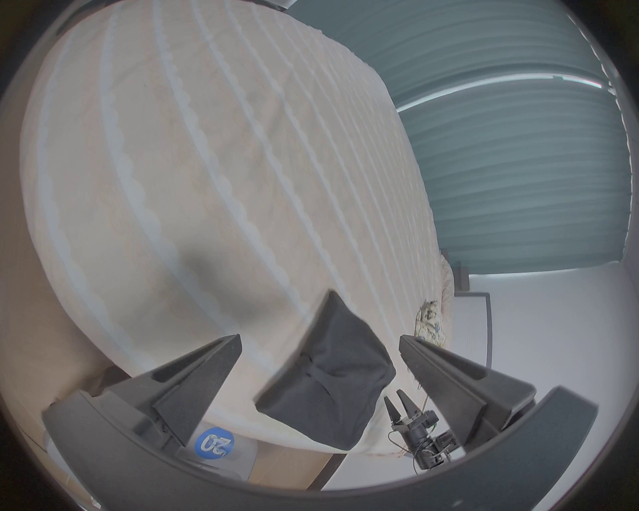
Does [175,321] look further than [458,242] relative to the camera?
No

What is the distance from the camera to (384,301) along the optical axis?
1.288 ft

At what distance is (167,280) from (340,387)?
0.24 metres

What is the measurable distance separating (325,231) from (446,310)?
4.022 feet

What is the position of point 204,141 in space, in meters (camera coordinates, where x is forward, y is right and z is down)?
(0.133, -0.115, -0.114)

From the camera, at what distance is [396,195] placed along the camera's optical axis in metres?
0.52

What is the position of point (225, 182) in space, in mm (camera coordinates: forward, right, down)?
(152, -93, -74)

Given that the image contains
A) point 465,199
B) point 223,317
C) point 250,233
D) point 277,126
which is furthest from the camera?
point 465,199

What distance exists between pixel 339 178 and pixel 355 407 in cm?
40.9

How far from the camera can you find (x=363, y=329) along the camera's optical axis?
0.26 metres

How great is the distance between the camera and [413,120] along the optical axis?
1044mm

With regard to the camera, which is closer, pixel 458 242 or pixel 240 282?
pixel 240 282

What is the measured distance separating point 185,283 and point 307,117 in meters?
0.30

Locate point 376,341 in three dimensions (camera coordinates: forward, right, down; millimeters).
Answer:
(295, 107, 162)

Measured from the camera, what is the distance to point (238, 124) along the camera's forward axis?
159mm

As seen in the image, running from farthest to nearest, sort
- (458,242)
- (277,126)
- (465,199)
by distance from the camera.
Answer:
(458,242)
(465,199)
(277,126)

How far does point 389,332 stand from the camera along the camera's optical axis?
41.0 centimetres

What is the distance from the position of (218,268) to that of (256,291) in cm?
4.5

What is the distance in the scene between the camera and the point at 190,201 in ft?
0.42

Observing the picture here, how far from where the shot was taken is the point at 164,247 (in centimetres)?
11.1

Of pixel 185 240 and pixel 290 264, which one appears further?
pixel 290 264

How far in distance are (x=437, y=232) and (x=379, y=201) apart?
152.2 centimetres

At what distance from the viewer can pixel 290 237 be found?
20.7cm
